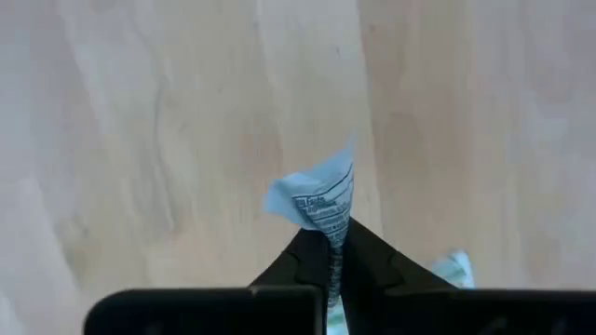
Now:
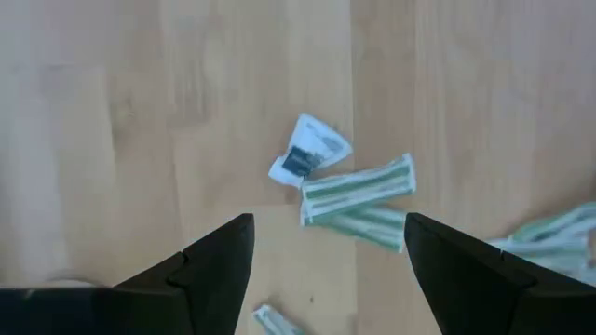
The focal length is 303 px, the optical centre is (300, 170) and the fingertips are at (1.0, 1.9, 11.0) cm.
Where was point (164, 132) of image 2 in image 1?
[130, 250]
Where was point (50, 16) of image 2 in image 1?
out of view
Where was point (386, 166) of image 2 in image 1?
[433, 268]
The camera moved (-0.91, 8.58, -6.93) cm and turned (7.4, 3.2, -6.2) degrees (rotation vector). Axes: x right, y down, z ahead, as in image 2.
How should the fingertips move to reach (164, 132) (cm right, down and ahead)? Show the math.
Match in image 1: (130, 250)
Lens distortion: small
With the camera's turn undone = (130, 250) rotated by (-7.4, -3.2, 6.2) degrees = (89, 276)
Shift in y = 276 - 132 = 144 px
Pixels from centre = 276 - 170 = 106 px
Depth = (focal length × move down - pixels from centre × move ahead) / shift = (303 × 8.58 - 106 × (-6.93)) / 144 = (2599.74 - (-734.58)) / 144 = 3334.32 / 144 = 23.2 cm
Right of the camera = (x - centre x) × depth / focal length = (164 - 300) × 23.2 / 303 = -10.4 cm
Down from the camera = (y - centre y) × depth / focal length = (132 - 170) × 23.2 / 303 = -2.9 cm
From the fingertips = (right, down, depth) - fingertips = (-10.4, -2.9, 23.2) - (1.0, 1.9, 11.0) = (-11.4, -4.8, 12.2) cm
Would the fingertips close on that exact spot? no
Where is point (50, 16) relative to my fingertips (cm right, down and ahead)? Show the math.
Match in image 1: out of view, so can't triangulate
Depth ≈ 22.1 cm
Right of the camera ≈ -18.5 cm
Down from the camera ≈ -11.4 cm
From the fingertips = (right, down, depth) - fingertips = (-18.5, -11.4, 22.1) - (1.0, 1.9, 11.0) = (-19.5, -13.3, 11.1) cm
Would the fingertips close on that exact spot? no
